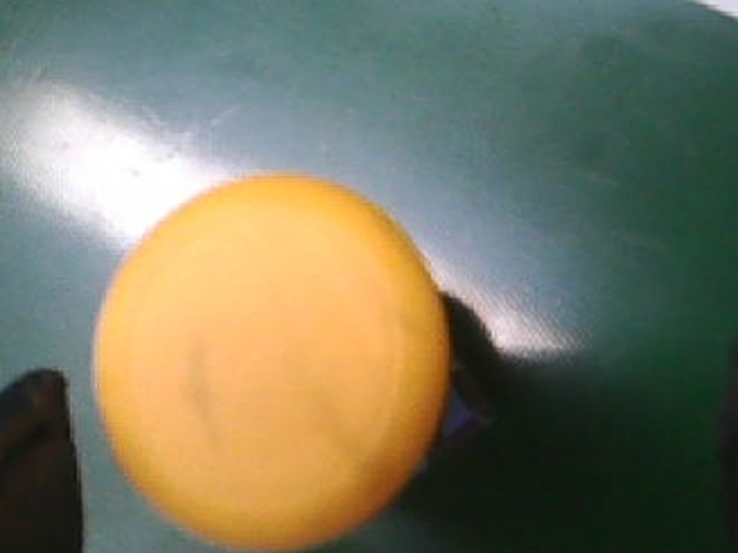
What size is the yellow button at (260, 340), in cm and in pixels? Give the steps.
True span ≈ 3.7 cm
Endpoints: (191, 201), (354, 526)
Apparent span = sqrt((354 - 191)^2 + (526 - 201)^2) = 364 px
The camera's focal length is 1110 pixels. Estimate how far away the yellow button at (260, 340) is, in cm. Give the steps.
Depth = focal length * true span / apparent span = 1110 * 3.7 / 364 = 11.3 cm
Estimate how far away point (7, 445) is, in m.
0.096
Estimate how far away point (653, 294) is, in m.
0.183
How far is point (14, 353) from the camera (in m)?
0.193
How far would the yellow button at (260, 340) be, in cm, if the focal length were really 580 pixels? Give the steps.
Depth = focal length * true span / apparent span = 580 * 3.7 / 364 = 5.9 cm
